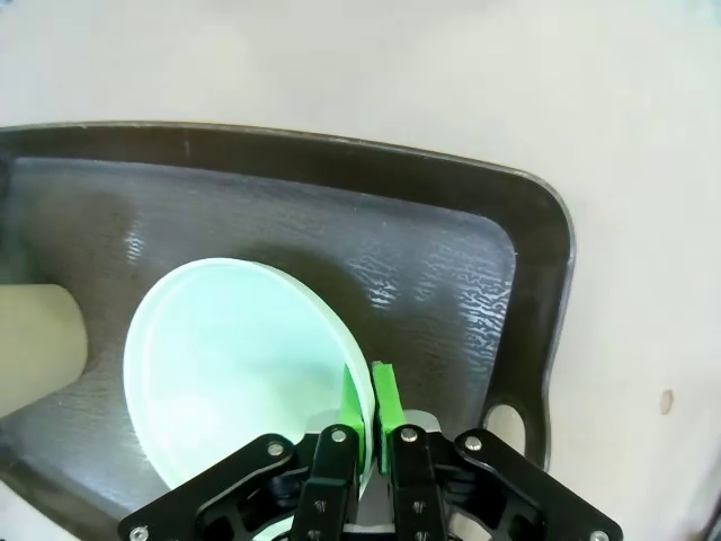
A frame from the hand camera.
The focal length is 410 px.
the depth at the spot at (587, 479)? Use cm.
18.7

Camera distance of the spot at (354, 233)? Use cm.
18.9

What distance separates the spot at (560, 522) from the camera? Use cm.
7.3

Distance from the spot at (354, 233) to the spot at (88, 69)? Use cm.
21.9

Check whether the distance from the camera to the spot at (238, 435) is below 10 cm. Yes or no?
no

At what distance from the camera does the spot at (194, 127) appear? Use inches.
6.7

